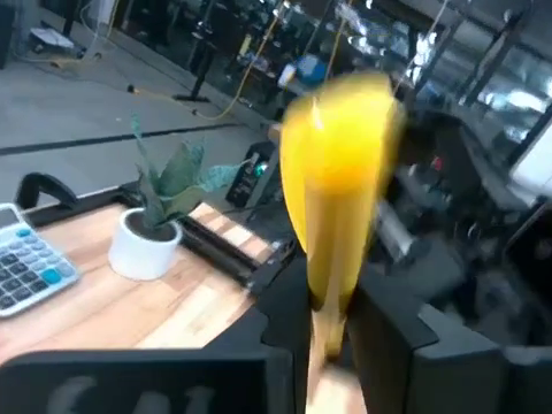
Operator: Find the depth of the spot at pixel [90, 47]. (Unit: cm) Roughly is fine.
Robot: That's 440 centimeters.
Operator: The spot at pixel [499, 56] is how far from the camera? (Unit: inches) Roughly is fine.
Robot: Looks like 144 inches.
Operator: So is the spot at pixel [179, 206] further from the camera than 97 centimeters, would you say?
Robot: nope
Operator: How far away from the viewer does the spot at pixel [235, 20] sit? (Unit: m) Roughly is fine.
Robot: I'd say 4.45 meters.
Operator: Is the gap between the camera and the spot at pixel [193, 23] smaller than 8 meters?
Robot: yep
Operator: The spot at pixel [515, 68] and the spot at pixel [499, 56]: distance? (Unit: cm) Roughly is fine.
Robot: Somewhere around 20 centimeters.
